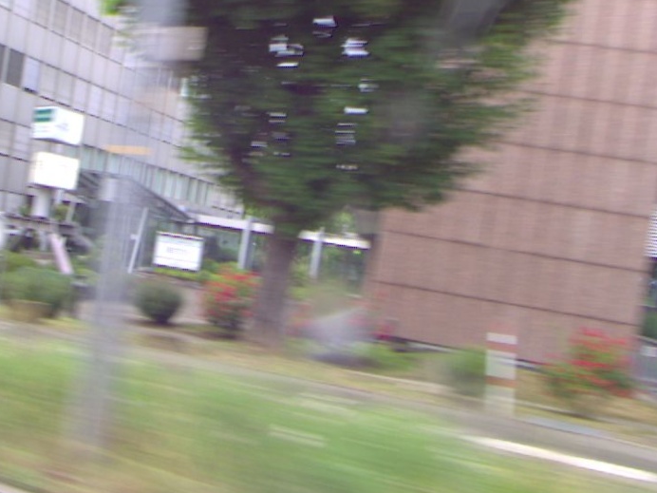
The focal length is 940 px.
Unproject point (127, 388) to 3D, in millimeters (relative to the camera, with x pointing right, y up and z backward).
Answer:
(-1433, -970, -6528)

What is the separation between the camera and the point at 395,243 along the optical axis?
911 inches

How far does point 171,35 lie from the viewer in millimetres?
5896

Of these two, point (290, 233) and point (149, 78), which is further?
point (290, 233)

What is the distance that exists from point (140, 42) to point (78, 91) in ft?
153

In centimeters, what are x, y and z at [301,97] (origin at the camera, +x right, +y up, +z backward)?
(-46, 225, -1490)

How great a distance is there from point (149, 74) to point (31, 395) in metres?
2.41

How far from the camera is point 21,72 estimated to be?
4504 cm

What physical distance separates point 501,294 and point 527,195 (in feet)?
7.57

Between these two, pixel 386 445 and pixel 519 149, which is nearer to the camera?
pixel 386 445

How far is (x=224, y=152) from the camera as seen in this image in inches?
621

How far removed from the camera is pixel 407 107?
46.7ft

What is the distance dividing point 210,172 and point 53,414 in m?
10.3

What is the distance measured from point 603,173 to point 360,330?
7377mm

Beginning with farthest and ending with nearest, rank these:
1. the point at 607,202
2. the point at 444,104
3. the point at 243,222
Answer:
the point at 243,222
the point at 607,202
the point at 444,104

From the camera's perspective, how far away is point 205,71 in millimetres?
14465

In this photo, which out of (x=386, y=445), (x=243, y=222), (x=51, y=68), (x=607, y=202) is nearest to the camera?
(x=386, y=445)

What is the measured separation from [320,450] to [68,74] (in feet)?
153

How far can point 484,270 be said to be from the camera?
908 inches

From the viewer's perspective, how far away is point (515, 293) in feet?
75.5

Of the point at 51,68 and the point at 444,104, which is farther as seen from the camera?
the point at 51,68

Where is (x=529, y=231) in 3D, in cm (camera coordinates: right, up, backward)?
(460, 34, -2303)

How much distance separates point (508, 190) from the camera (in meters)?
23.1
